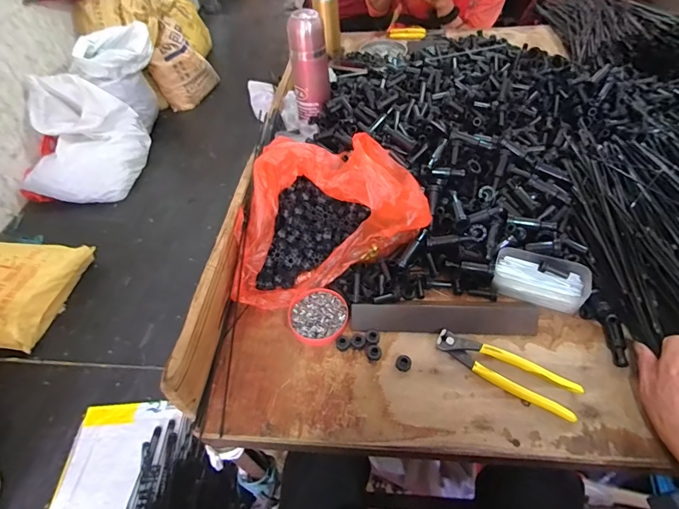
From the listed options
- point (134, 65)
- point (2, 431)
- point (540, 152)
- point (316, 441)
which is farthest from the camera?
point (134, 65)

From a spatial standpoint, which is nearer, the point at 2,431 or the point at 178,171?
the point at 2,431

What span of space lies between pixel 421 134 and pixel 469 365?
1.209ft

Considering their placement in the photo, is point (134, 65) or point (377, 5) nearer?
point (377, 5)

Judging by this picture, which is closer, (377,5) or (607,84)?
(607,84)

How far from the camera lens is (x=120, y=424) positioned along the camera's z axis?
123.4 centimetres

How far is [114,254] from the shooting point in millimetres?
1758

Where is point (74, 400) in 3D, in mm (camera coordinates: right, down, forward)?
(-916, 506, 1316)

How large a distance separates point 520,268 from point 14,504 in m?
1.50

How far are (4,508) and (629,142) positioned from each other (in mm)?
1778

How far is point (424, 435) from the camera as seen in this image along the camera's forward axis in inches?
16.82

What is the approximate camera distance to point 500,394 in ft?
1.48

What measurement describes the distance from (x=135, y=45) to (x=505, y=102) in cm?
227.6

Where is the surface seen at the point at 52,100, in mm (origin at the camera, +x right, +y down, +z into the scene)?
(-1637, -877, 2167)

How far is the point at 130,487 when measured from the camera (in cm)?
110.6

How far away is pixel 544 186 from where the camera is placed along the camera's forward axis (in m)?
0.58

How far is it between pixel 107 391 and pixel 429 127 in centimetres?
136.3

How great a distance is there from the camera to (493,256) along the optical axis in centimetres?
54.7

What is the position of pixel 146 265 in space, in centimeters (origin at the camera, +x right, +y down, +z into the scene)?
(-85.9, 4.8, 169.1)

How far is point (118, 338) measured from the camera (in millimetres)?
1513

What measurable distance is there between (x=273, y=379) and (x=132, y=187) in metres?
2.07

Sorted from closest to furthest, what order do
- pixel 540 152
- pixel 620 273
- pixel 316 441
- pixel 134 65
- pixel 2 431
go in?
pixel 316 441
pixel 620 273
pixel 540 152
pixel 2 431
pixel 134 65

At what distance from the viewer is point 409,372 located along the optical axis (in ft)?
1.57
